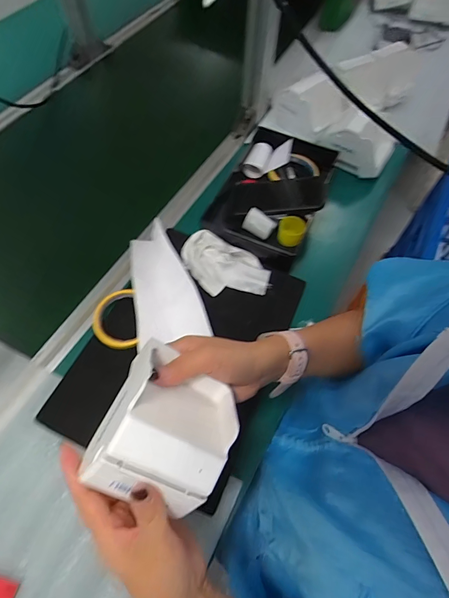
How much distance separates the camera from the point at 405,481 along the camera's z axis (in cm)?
23.1

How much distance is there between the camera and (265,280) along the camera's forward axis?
0.551 metres

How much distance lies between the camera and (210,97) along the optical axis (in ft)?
3.616

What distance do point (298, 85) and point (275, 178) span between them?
18.7 cm

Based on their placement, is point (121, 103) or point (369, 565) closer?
point (369, 565)

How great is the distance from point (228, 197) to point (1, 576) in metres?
0.567

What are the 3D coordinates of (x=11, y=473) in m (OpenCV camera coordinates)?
(-0.254, 0.208, 0.420)

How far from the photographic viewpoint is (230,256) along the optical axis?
0.560 metres

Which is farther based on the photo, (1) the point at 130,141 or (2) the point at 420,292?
(1) the point at 130,141

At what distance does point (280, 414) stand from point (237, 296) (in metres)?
0.185

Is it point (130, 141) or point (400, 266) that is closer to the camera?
point (400, 266)

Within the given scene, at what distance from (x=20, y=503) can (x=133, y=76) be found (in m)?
1.134

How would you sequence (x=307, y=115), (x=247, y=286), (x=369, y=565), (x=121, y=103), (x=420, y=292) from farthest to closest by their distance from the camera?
(x=121, y=103)
(x=307, y=115)
(x=247, y=286)
(x=420, y=292)
(x=369, y=565)

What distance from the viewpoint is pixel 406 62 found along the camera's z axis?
81.6 cm

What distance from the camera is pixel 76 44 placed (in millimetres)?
823

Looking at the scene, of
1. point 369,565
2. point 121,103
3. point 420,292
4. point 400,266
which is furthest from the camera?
point 121,103

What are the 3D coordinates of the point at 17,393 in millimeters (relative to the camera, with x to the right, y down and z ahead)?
(-272, 124, 464)

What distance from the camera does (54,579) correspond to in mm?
382

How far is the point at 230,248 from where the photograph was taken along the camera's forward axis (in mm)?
559

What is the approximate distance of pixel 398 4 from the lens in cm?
100.6

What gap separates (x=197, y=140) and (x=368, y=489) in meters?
1.223

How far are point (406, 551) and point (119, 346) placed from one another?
0.385 metres

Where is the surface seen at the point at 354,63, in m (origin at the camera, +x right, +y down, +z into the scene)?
(0.264, -0.479, 0.719)
